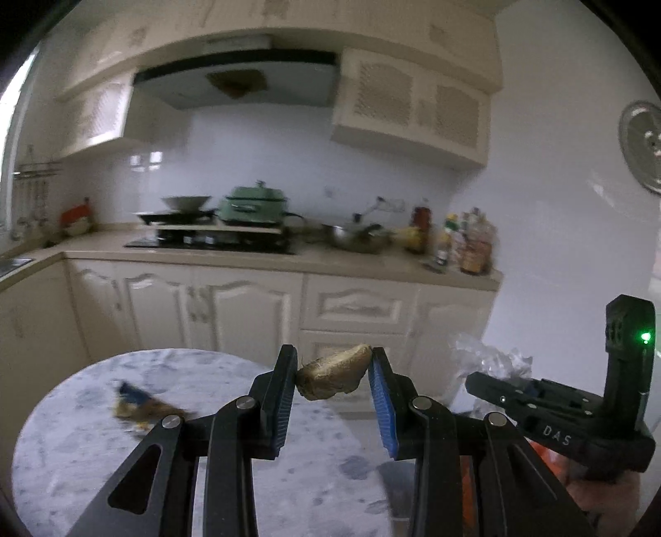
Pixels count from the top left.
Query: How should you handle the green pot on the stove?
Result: Carefully, as it may be hot.
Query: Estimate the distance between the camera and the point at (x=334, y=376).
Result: about 10.3 cm
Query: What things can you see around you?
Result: I can see a round table, a crinkled wrapper, cream cabinets, a stove with a green pot, a range hood, bottles and a clear plastic bag.
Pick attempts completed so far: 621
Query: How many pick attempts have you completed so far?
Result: I have completed 621 pick attempts so far.
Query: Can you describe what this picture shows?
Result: A black gripper holds a lumpy tan object in front of a round marbled table, in a kitchen with cream cabinets, a stove and a range hood.
